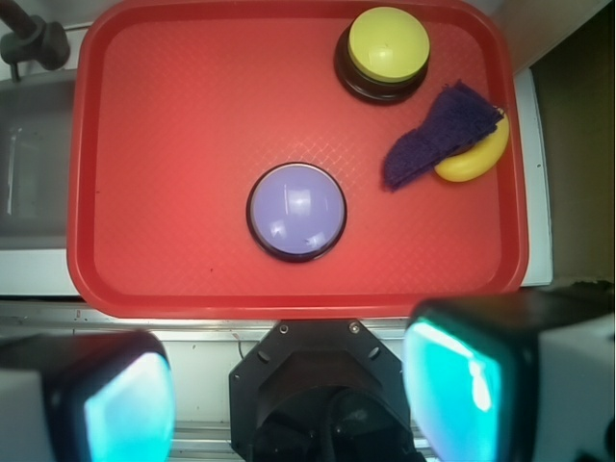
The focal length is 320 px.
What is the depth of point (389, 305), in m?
0.272
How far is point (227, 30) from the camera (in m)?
0.296
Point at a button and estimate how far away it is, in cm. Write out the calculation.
Location: (295, 210)
Edges: (262, 177), (331, 246)
Size in pixels = √((331 - 262)² + (246 - 177)²) = 98 px
Real size ≈ 8.0 cm
Distance from the camera = focal length · real size / size in pixels = 320 · 8.0 / 98 = 26.1 cm
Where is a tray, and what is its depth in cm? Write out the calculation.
Location: (174, 116)
Edges: (71, 159), (522, 159)
Size in pixels = 522 - 71 = 451 px
Real size ≈ 41.2 cm
Distance from the camera = focal length · real size / size in pixels = 320 · 41.2 / 451 = 29.2 cm
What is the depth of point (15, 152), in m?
0.286
